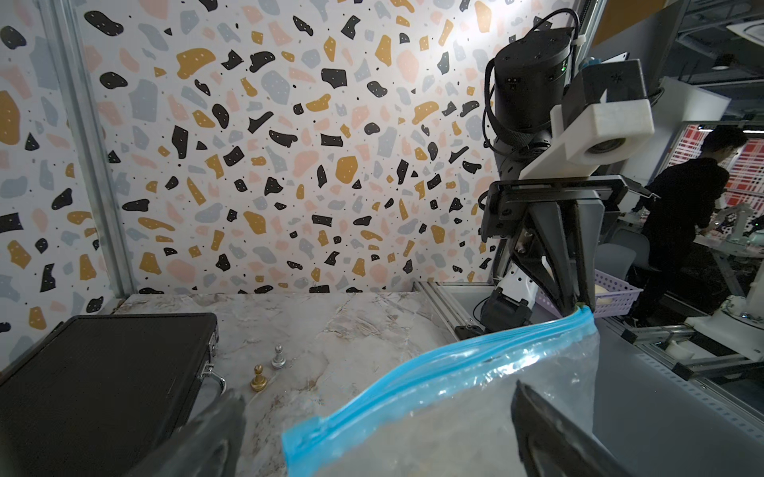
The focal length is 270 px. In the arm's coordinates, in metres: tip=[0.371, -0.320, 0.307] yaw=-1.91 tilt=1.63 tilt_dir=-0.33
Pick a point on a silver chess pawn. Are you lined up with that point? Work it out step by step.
Silver chess pawn: at (279, 360)
Where the gripper would land, going straight down: (377, 399)
Error right in the picture: about -0.139 m
Error up in the picture: about 0.292 m
Picture right, in the arm's axes = (cos(yaw), sin(yaw)) = (cos(-1.91), sin(-1.91)) = (-0.333, -0.943)
Picture up, in the arm's axes = (-sin(yaw), cos(yaw)) = (0.943, -0.333)
Move = error right * picture right + error up * picture up = -0.139 * (-0.333, -0.943) + 0.292 * (0.943, -0.333) = (0.322, 0.034) m
New position = tip + move = (0.371, -0.320) + (0.322, 0.034) = (0.693, -0.286) m
Distance to move = sqrt(0.322^2 + 0.034^2) = 0.324 m
Lined up (within 0.02 m)? 0.324 >= 0.02, so no
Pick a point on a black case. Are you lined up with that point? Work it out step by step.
Black case: at (99, 391)
Where the gripper would land, going straight down: (377, 399)
Error right in the picture: about -0.311 m
Error up in the picture: about 0.164 m
Picture right, in the arm's axes = (cos(yaw), sin(yaw)) = (cos(-1.91), sin(-1.91)) = (-0.333, -0.943)
Picture up, in the arm's axes = (-sin(yaw), cos(yaw)) = (0.943, -0.333)
Move = error right * picture right + error up * picture up = -0.311 * (-0.333, -0.943) + 0.164 * (0.943, -0.333) = (0.258, 0.239) m
New position = tip + move = (0.371, -0.320) + (0.258, 0.239) = (0.629, -0.081) m
Distance to move = sqrt(0.258^2 + 0.239^2) = 0.352 m
Lined up (within 0.02 m)? 0.352 >= 0.02, so no
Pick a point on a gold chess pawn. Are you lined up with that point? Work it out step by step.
Gold chess pawn: at (258, 383)
Where the gripper would land, going straight down: (377, 399)
Error right in the picture: about -0.156 m
Error up in the picture: about 0.244 m
Picture right, in the arm's axes = (cos(yaw), sin(yaw)) = (cos(-1.91), sin(-1.91)) = (-0.333, -0.943)
Picture up, in the arm's axes = (-sin(yaw), cos(yaw)) = (0.943, -0.333)
Move = error right * picture right + error up * picture up = -0.156 * (-0.333, -0.943) + 0.244 * (0.943, -0.333) = (0.282, 0.066) m
New position = tip + move = (0.371, -0.320) + (0.282, 0.066) = (0.653, -0.254) m
Distance to move = sqrt(0.282^2 + 0.066^2) = 0.290 m
Lined up (within 0.02 m)? 0.290 >= 0.02, so no
